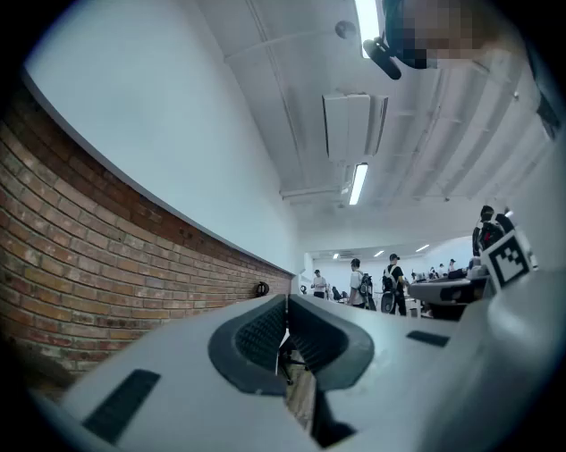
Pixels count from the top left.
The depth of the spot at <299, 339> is 0.08 m.
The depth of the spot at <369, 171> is 2.50 m.
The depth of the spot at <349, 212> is 3.83 m.
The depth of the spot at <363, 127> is 1.24 m.
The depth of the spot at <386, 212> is 3.49 m.
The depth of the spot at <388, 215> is 3.44 m.
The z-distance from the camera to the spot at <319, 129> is 1.78 m.
